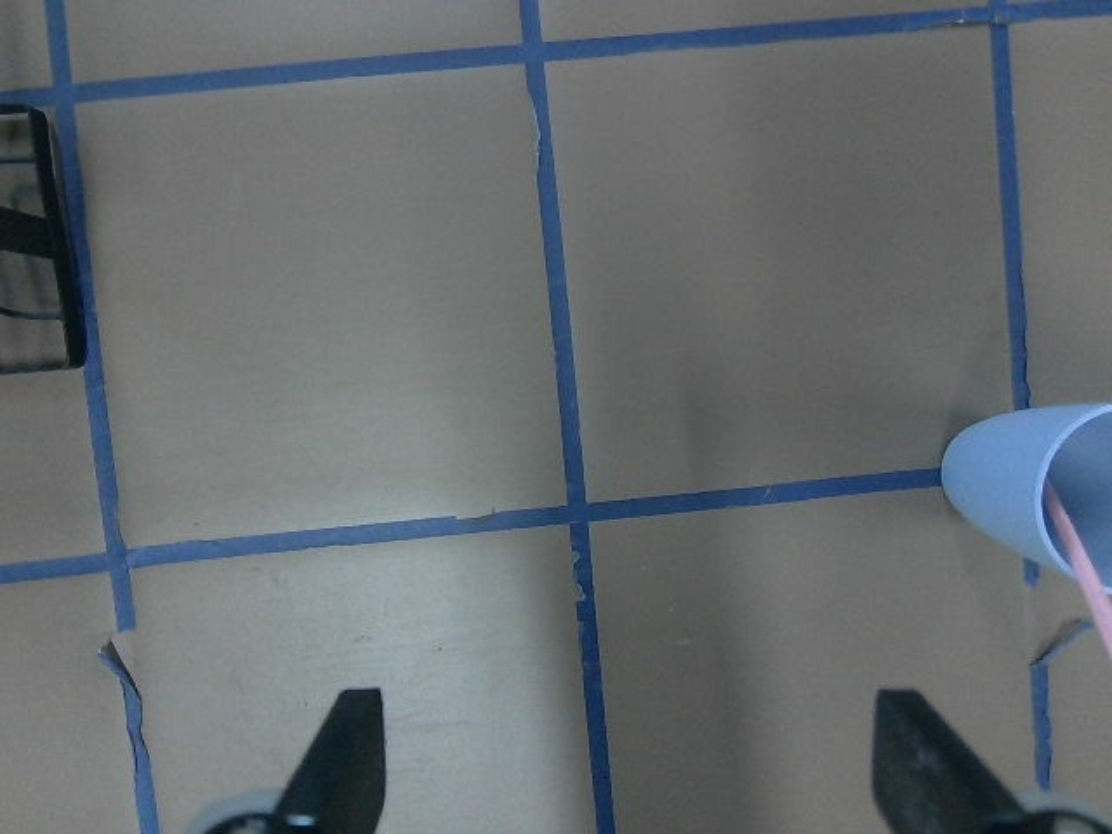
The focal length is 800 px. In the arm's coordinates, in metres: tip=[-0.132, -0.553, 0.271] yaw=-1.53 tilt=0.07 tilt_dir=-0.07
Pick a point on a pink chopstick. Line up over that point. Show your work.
Pink chopstick: at (1086, 581)
Going straight down, the gripper lands at: (580, 508)
Offset right in the picture ≈ 0.210 m
Offset up in the picture ≈ -0.020 m
Picture right, in the arm's axes = (cos(yaw), sin(yaw)) = (cos(-1.53), sin(-1.53)) = (0.041, -0.999)
Picture up, in the arm's axes = (-sin(yaw), cos(yaw)) = (0.999, 0.041)
Move = offset right * picture right + offset up * picture up = 0.210 * (0.041, -0.999) + (-0.020) * (0.999, 0.041) = (-0.011, -0.211) m
New position = tip + move = (-0.132, -0.553) + (-0.011, -0.211) = (-0.143, -0.764) m
Length of the move = sqrt((-0.011)^2 + (-0.211)^2) = 0.211 m
Lined up before moving (within 0.02 m)? 0.211 >= 0.02, so no
